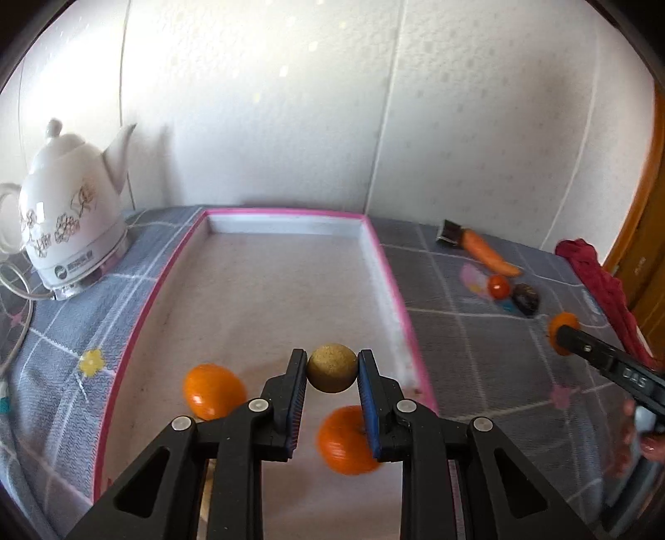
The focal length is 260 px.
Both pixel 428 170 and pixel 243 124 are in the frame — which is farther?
pixel 428 170

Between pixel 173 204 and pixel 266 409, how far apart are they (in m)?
0.386

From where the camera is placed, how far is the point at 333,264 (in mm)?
253

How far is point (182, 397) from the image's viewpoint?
13.4cm

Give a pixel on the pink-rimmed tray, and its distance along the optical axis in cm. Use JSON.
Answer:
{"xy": [287, 216], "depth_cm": 27.3}

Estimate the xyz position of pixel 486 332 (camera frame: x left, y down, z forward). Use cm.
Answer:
(-15.1, 4.3, 21.0)

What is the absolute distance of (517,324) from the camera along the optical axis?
8.76 inches

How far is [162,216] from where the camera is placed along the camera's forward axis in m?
0.298

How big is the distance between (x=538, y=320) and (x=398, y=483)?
24.5 centimetres

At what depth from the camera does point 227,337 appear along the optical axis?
175mm

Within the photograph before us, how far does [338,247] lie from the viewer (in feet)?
0.903

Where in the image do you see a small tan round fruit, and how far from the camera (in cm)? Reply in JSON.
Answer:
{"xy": [331, 368], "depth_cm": 10.3}

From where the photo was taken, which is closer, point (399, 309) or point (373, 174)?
point (399, 309)

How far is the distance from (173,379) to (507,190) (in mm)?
493

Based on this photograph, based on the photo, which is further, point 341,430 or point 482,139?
point 482,139

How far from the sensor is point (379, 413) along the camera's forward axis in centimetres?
7.2

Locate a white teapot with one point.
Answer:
[69,216]

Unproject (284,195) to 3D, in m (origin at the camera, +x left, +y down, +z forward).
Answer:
(0.064, -0.132, 0.341)

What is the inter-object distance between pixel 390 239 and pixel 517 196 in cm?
26.4

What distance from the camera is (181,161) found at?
28.9 cm
